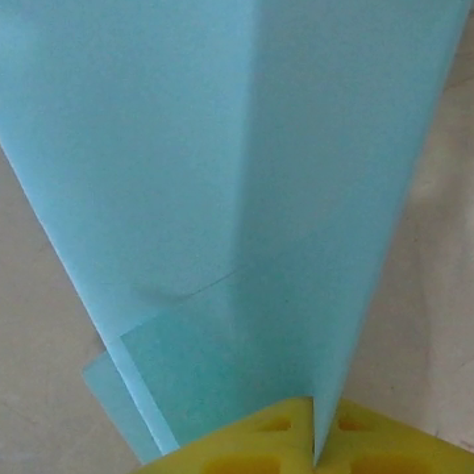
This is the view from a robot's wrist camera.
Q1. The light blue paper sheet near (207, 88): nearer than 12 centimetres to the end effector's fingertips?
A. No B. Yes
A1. B.

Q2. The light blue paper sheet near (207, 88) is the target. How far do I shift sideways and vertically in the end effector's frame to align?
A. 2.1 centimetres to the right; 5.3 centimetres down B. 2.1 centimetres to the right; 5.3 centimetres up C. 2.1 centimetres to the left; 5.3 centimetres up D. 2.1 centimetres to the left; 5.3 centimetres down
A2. C.

